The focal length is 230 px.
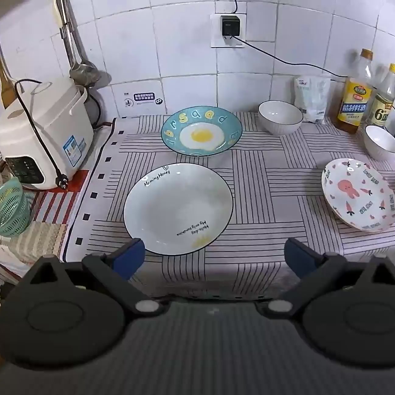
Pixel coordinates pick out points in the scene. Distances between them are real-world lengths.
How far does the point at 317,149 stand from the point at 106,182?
518 mm

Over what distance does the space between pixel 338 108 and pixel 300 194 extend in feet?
1.13

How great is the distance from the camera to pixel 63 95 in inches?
16.11

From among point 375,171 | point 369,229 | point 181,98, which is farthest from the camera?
point 181,98

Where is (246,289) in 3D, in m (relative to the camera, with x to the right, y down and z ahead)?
(0.098, 0.192, 0.438)

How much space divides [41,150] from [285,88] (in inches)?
24.92

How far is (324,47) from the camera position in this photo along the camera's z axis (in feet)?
1.40

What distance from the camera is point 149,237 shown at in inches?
15.35

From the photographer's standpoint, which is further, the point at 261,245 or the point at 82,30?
the point at 82,30

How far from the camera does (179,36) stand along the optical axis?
451 mm

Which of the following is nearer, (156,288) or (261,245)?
(261,245)

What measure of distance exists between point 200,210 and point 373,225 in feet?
1.17

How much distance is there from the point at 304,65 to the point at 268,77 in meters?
0.11

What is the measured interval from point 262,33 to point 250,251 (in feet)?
1.63

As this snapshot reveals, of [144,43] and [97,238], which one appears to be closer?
[97,238]

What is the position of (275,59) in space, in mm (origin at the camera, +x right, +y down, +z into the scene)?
(199, -356, 485)

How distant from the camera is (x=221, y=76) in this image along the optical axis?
0.54m

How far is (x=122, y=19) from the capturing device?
40.5cm

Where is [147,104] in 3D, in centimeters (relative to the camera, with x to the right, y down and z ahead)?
(-14.8, -26.8, 61.6)

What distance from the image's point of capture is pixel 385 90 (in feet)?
1.39

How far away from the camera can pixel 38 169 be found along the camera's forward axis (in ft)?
1.37

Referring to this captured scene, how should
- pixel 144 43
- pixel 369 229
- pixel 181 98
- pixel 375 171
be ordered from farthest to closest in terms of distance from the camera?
pixel 181 98, pixel 144 43, pixel 375 171, pixel 369 229

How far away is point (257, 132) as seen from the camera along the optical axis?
56.1 centimetres
